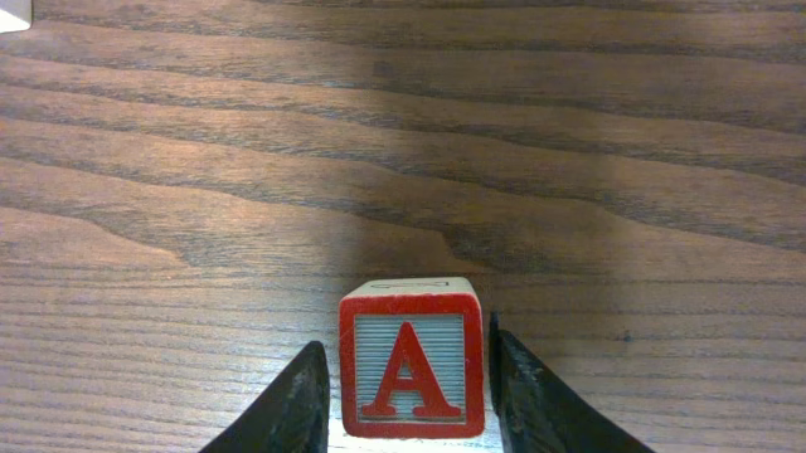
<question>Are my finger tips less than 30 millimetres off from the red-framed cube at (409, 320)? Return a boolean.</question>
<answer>True</answer>
